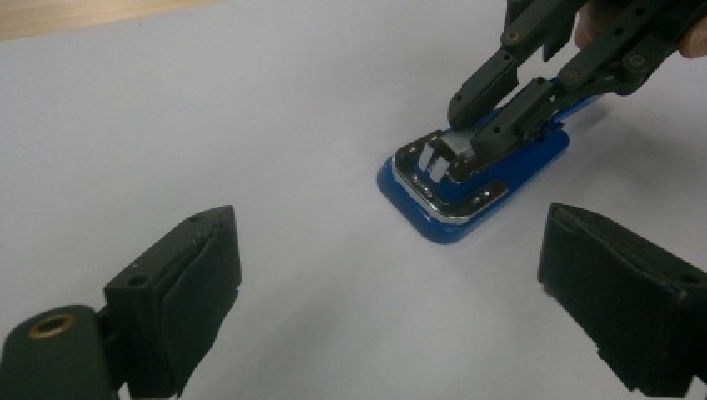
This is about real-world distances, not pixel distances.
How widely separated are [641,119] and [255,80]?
11.62 inches

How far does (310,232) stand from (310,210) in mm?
13

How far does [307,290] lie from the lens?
6.13 inches

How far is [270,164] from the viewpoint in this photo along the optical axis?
0.20m

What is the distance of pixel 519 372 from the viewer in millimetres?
149

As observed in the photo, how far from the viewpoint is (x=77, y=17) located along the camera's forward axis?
0.908 ft

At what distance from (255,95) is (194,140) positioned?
0.05m

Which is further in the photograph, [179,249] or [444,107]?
[444,107]

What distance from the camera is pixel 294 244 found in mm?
168

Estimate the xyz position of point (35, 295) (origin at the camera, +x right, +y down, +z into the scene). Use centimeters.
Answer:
(-12.1, 3.7, 13.7)

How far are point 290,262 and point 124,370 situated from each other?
0.331 ft

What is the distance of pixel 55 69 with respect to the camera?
8.36 inches

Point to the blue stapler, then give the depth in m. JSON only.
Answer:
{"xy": [509, 170], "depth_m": 0.202}

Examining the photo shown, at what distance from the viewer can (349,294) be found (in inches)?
6.21

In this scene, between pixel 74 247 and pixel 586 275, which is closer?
pixel 586 275

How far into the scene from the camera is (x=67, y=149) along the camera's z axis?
0.18 metres

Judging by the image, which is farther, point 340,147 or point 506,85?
point 340,147

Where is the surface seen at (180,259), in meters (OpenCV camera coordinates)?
(-0.032, 0.011, 0.067)
